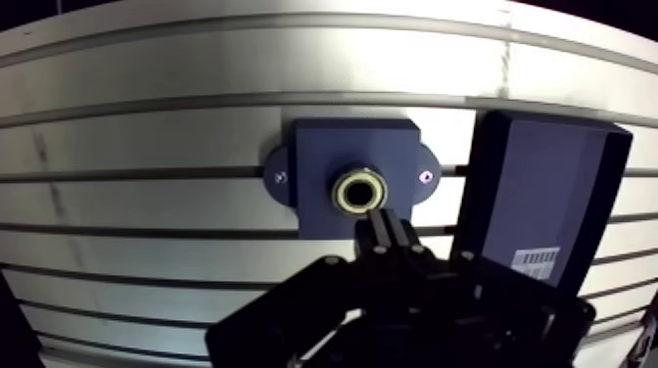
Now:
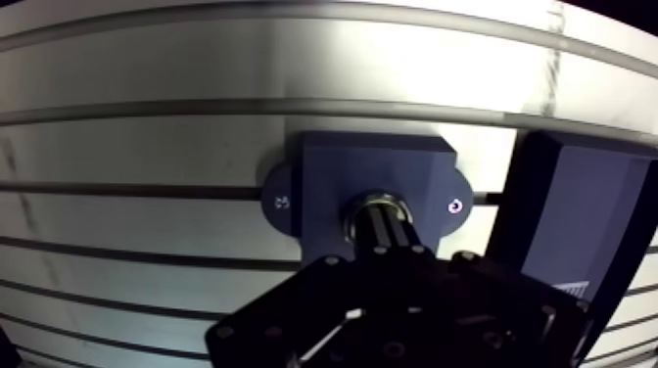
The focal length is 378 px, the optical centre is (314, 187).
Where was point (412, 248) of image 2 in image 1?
on the gripper
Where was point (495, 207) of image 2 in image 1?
[463, 178]
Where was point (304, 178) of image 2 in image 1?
[298, 155]
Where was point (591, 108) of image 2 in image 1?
[545, 89]
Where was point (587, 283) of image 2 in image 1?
[559, 248]
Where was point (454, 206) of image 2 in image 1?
[425, 176]
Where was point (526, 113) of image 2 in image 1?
[483, 95]
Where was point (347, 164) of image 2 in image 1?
[332, 143]
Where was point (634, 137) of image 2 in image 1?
[589, 114]
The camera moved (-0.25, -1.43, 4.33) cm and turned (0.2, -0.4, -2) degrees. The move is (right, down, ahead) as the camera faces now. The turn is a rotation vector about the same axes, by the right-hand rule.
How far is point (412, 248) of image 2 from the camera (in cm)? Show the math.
In image 1: it moves with the camera, so can't triangulate
Depth by eye: about 13.8 cm
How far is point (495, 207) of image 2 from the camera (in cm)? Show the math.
In image 1: (463, 178)
Lens distortion: too large to triangulate
Depth by eye: about 21.3 cm
